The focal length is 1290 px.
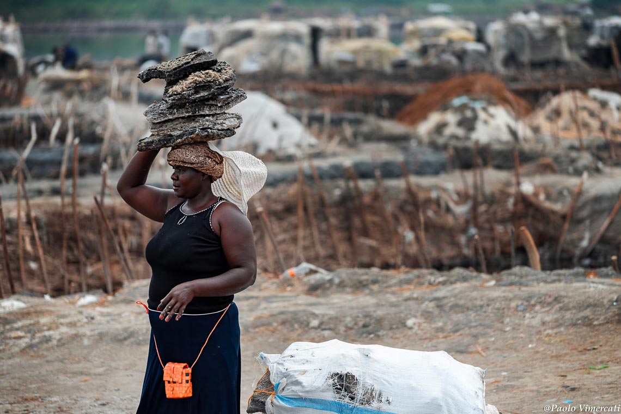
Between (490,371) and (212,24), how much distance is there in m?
45.2

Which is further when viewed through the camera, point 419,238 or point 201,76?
point 419,238

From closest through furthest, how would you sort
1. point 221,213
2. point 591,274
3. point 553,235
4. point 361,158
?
point 221,213 → point 591,274 → point 553,235 → point 361,158

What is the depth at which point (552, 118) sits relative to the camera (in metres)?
27.2

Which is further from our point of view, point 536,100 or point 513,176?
point 536,100

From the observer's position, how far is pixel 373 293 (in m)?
11.0

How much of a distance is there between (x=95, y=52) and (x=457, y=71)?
1021 inches

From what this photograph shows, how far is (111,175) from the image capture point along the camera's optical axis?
19.7 metres

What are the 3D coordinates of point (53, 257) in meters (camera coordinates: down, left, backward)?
(0.61, 3.07, -15.41)

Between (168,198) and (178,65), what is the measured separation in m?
0.55

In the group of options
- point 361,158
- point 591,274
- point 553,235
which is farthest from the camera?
point 361,158

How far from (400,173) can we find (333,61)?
25.3m

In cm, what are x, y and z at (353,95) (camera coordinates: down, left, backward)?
(-282, -110, -3266)

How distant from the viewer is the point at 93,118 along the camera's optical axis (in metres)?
23.0

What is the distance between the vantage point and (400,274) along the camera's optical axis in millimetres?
11781

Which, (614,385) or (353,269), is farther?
(353,269)

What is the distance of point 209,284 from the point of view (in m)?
4.50

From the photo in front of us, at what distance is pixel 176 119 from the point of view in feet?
16.4

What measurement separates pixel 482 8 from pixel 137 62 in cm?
4231

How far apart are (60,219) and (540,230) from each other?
7205 millimetres

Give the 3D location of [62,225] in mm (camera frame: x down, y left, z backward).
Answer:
(192, 2532, -13172)

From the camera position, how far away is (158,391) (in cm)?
482

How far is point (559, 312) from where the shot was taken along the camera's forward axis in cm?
853
